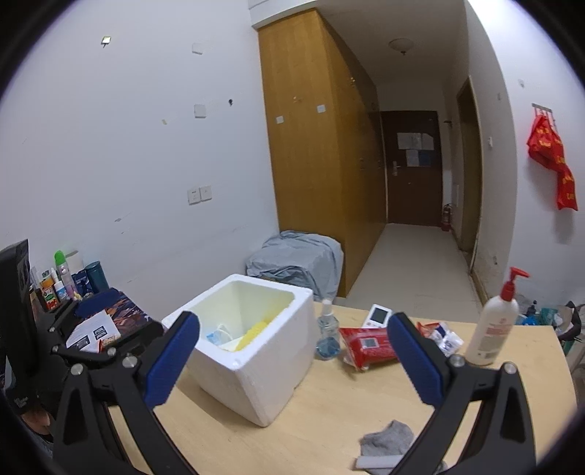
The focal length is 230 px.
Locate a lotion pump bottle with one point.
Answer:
[493, 329]

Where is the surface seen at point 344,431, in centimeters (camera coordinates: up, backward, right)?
(-26.8, -24.1, 7.5)

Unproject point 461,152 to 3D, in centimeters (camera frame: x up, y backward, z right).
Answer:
(125.9, -211.6, 219.6)

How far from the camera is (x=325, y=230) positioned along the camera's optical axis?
1748 mm

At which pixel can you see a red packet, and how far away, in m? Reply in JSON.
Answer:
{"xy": [367, 346], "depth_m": 0.337}

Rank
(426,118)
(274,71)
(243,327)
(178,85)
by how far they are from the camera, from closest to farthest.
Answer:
(243,327), (178,85), (274,71), (426,118)

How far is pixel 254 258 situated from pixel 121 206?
3.243 feet

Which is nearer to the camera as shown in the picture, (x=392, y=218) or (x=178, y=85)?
(x=178, y=85)

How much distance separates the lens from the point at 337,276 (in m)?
1.664

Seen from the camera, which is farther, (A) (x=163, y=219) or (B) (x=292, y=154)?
(B) (x=292, y=154)

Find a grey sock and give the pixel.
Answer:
(389, 440)

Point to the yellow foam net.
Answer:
(255,334)

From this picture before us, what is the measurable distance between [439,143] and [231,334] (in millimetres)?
4043

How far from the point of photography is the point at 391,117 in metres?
3.129

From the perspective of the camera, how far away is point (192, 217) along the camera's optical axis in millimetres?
1189

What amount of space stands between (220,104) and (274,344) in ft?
4.964

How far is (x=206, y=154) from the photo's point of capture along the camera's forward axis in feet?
3.953

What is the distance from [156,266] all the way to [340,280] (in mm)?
1383

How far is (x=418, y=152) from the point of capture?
313.4cm

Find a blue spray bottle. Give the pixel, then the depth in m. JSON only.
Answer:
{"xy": [327, 334], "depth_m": 0.375}

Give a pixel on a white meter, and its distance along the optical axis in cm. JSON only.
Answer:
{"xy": [380, 314], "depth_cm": 47.0}

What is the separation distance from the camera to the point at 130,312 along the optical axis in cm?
57.9

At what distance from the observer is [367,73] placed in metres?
2.488
